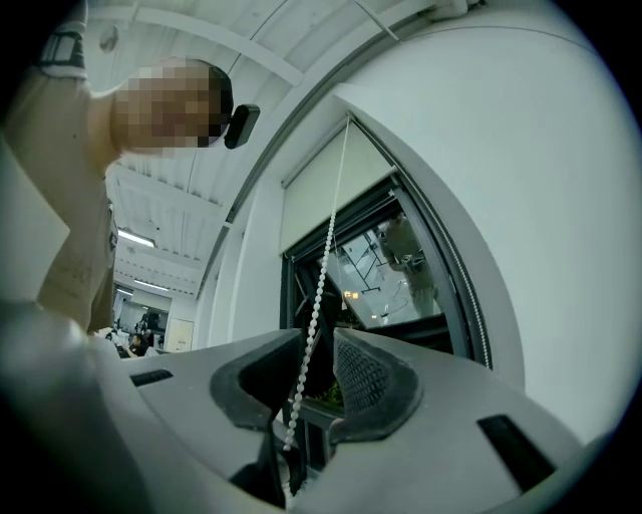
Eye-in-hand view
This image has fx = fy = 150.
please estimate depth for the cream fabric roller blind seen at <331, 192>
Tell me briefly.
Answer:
Approximately 0.74 m.
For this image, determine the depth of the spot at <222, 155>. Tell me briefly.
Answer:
1.25 m.
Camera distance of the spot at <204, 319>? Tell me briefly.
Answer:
Roughly 2.49 m.
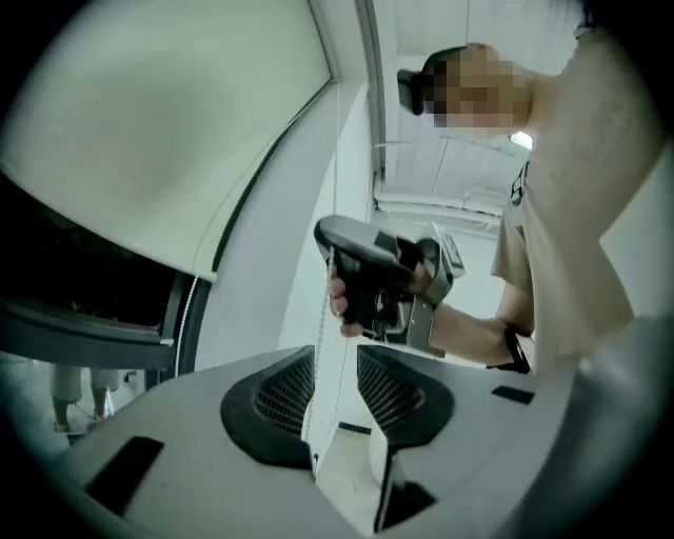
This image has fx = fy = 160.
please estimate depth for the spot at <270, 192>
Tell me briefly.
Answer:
Approximately 0.39 m.
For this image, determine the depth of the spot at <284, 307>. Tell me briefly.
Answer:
0.28 m.
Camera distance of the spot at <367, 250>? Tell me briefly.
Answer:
Roughly 0.14 m.
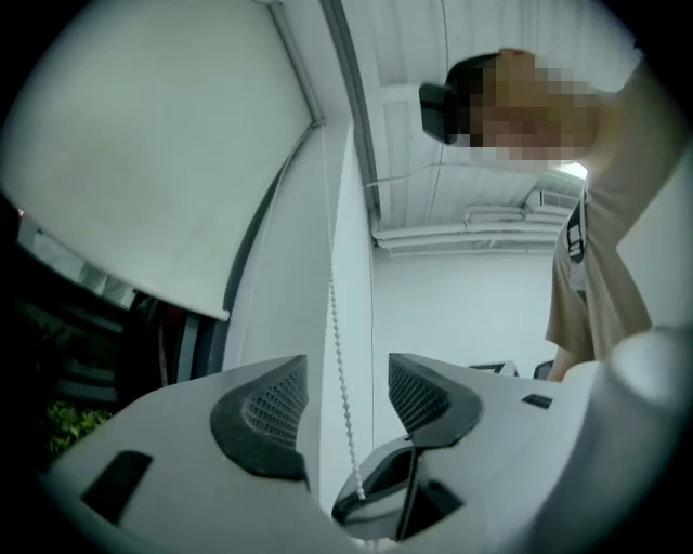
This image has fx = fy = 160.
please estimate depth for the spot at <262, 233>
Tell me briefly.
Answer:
Approximately 0.41 m.
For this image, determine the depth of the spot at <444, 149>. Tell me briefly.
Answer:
1.14 m.
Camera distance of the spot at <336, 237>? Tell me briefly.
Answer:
Roughly 0.35 m.
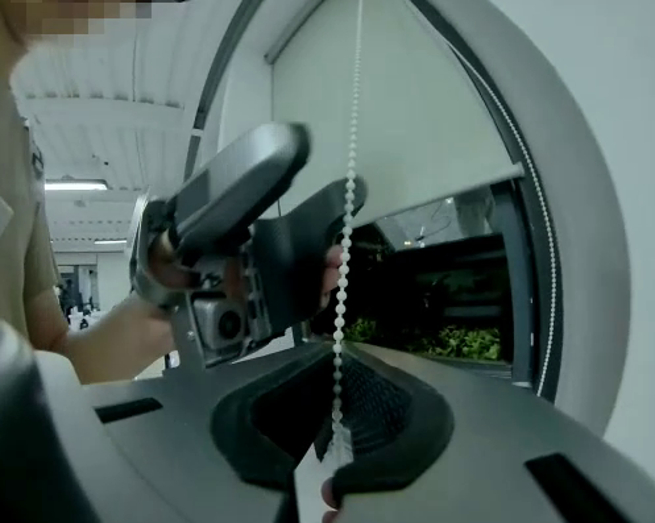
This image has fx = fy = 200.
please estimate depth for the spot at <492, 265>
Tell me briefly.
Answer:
Approximately 0.77 m.
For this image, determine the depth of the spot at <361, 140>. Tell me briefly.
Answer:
0.44 m.
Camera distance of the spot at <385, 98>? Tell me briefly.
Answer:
Roughly 0.38 m.
